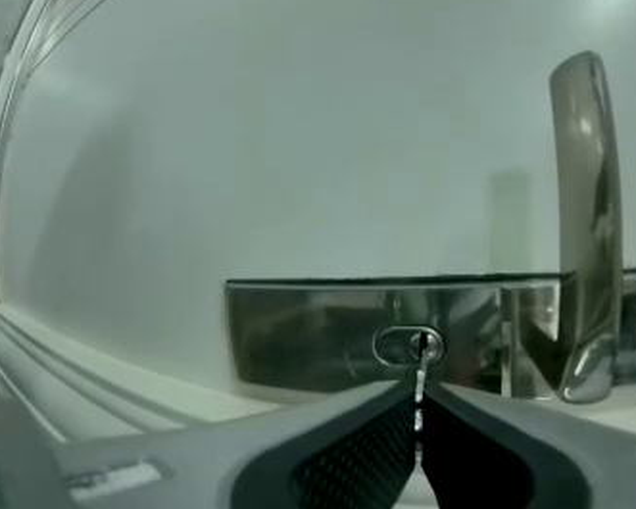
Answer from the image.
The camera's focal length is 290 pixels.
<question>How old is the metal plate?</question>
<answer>Can't tell from the photo.</answer>
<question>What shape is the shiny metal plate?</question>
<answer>It is a long, horizontal rectangle.</answer>
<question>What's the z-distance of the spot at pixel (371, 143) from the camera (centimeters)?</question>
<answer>Roughly 15.6 centimetres</answer>
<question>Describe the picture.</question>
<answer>Two dark gripper fingers are in front of a shiny metal lock plate with a keyhole and a metal lever, set against a pale, plain surface.</answer>
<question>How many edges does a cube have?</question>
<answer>A cube has twelve edges.</answer>
